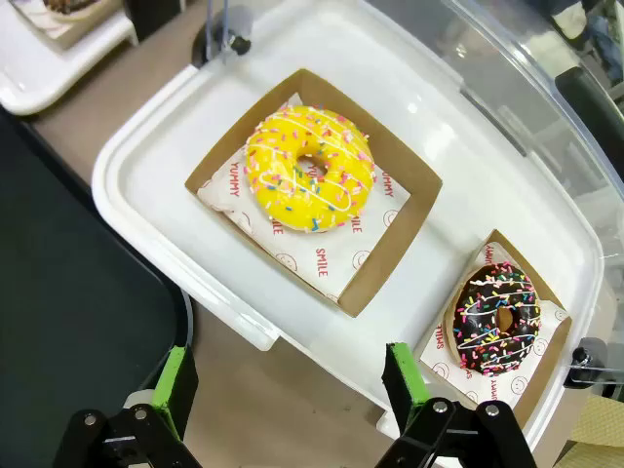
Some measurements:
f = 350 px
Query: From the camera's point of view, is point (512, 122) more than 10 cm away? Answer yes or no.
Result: yes
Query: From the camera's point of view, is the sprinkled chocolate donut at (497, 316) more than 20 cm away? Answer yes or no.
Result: yes
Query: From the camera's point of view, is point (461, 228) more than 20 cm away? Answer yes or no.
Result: yes
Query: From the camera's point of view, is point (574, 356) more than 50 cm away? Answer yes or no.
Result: no
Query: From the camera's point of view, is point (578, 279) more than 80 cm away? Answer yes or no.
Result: no
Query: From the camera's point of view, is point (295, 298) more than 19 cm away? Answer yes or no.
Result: yes
